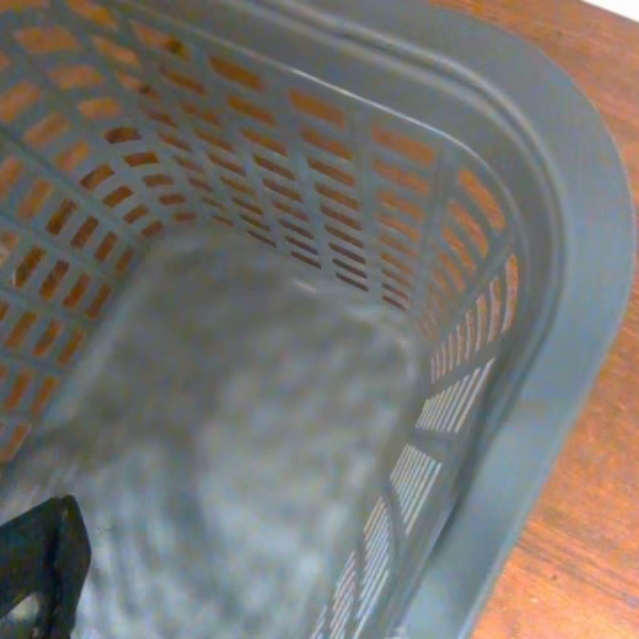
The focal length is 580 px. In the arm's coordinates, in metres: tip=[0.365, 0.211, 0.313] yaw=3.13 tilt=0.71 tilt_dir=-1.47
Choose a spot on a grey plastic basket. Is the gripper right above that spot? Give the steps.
Grey plastic basket: at (39, 132)
Spot straight below the gripper: (412, 480)
Gap right in the image: about -0.188 m
Gap up in the image: about 0.174 m
Image right, in the arm's axes = (cos(yaw), sin(yaw)) = (cos(3.13), sin(3.13)) = (-1.000, 0.012)
Image up, in the arm's axes = (-sin(yaw), cos(yaw)) = (-0.012, -1.000)
Move = gap right * image right + gap up * image up = -0.188 * (-1.000, 0.012) + 0.174 * (-0.012, -1.000) = (0.186, -0.176) m
Target = tip + move = (0.365, 0.211) + (0.186, -0.176) = (0.551, 0.035) m
Distance to move = sqrt(0.186^2 + (-0.176)^2) = 0.256 m
Lined up (within 0.02 m)? 0.256 >= 0.02, so no
